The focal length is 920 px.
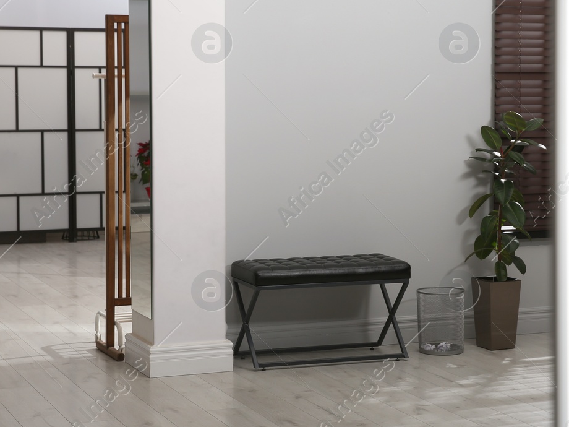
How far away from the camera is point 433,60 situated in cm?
452

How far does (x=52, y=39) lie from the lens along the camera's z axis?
8.12m

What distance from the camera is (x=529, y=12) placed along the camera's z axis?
15.0 ft

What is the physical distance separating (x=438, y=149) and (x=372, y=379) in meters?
1.27

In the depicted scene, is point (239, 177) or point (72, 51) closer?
point (239, 177)

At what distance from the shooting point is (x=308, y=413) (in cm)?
343

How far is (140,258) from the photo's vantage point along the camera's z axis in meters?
4.11

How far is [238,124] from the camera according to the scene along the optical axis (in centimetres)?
428

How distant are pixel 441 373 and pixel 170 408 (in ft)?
4.00

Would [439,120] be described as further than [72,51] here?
No

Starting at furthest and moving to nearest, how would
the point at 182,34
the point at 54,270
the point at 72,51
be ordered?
the point at 72,51 → the point at 54,270 → the point at 182,34

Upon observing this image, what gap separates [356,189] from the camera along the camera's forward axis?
4.47 meters

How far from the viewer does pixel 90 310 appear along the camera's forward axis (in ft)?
17.6

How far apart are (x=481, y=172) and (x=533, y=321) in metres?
0.81

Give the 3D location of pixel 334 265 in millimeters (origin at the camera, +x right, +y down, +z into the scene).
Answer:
(225, 232, 4151)

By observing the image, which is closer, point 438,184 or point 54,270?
point 438,184

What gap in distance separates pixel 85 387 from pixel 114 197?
3.03ft

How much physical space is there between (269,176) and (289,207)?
0.18m

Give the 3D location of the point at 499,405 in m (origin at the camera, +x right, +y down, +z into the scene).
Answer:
(0.82, 0.73, 3.51)

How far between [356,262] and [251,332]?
0.60 m

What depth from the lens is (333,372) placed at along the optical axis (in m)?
4.04

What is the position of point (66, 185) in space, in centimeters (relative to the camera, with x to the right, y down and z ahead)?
(-194, -25, 831)

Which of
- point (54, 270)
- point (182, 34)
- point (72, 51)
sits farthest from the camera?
point (72, 51)
